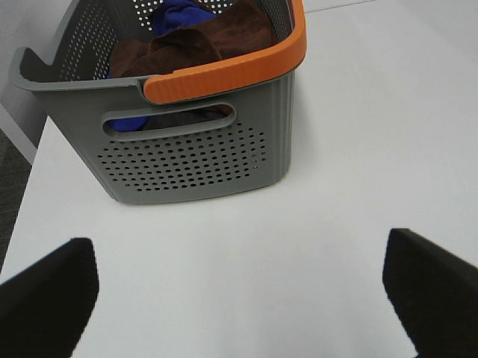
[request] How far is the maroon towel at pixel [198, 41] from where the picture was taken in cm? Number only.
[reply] 49.8
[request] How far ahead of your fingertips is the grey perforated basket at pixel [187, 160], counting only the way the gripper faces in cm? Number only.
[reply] 25.2
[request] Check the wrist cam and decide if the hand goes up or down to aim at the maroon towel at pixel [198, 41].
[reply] up
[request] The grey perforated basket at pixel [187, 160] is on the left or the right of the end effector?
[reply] left
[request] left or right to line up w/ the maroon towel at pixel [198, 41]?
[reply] left
